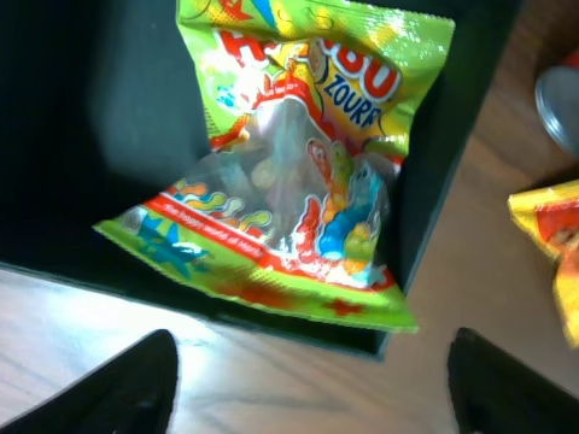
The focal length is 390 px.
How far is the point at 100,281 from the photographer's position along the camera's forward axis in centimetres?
17.0

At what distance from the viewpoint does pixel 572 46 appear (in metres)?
0.22

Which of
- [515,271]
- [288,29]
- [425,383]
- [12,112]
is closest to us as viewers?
[12,112]

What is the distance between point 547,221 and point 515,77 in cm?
8.8

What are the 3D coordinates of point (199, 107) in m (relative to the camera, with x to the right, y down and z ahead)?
(-0.051, -0.062, 0.225)

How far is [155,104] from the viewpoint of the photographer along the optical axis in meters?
0.22

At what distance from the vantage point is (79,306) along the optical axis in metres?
0.26

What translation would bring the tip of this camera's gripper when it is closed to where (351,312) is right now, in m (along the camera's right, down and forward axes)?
(0.022, 0.006, 0.070)

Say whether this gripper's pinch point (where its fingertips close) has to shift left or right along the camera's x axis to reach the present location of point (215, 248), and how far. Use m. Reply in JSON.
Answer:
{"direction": "left", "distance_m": 0.038}

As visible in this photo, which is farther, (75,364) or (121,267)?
(75,364)

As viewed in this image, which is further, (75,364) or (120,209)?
(75,364)

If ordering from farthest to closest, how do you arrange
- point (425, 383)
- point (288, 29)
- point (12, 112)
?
point (425, 383) > point (288, 29) > point (12, 112)

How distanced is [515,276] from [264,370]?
183mm

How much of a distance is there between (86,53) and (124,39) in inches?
0.84

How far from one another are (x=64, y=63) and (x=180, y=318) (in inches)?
6.41

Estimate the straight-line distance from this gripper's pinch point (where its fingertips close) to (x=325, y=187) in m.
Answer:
0.09

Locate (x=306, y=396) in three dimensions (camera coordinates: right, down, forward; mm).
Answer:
(13, 128, 278)

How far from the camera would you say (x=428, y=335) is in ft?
0.88

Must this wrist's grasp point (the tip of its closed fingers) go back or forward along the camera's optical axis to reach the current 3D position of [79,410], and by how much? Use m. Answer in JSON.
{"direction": "back", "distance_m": 0.035}

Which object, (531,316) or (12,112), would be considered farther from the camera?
(531,316)

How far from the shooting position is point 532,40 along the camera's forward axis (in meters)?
0.22

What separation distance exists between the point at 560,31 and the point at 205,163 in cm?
21.6

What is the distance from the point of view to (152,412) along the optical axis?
8.4 cm

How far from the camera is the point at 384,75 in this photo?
0.20 meters

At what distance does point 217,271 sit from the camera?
0.580 ft

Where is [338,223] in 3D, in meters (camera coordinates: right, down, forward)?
(0.021, 0.003, 0.164)

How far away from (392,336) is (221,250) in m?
0.15
